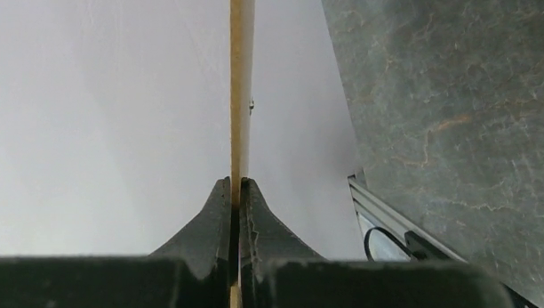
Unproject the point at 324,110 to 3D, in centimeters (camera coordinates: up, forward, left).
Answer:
(8.0, 71.9, -9.6)

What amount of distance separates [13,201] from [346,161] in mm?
610

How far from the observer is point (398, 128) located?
0.486 metres

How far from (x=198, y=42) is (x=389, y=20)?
34.2 cm

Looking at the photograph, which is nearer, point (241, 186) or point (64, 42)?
point (241, 186)

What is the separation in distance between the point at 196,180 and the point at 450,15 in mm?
497

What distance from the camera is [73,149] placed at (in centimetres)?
64.2

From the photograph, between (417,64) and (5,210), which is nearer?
(417,64)

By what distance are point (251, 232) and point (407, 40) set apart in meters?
0.365

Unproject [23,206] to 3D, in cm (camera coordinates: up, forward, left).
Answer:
(-9.4, 64.6, 44.0)

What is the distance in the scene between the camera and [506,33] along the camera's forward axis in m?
0.281

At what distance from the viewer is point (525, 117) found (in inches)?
11.42

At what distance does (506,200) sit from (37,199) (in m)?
0.686

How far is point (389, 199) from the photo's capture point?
59.4 centimetres

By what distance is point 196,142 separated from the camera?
684 mm

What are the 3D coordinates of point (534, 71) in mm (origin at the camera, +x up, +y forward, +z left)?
(55, 269, -175)

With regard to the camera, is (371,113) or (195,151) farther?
(195,151)

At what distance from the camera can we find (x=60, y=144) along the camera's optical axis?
636 mm

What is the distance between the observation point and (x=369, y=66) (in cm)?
50.7

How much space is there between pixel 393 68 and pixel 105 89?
0.460 meters

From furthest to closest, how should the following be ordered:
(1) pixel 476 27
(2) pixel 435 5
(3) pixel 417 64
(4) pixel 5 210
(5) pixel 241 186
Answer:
(4) pixel 5 210 > (3) pixel 417 64 > (2) pixel 435 5 > (1) pixel 476 27 > (5) pixel 241 186

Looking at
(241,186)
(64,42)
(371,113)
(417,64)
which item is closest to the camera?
(241,186)

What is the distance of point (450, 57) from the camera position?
13.69 inches
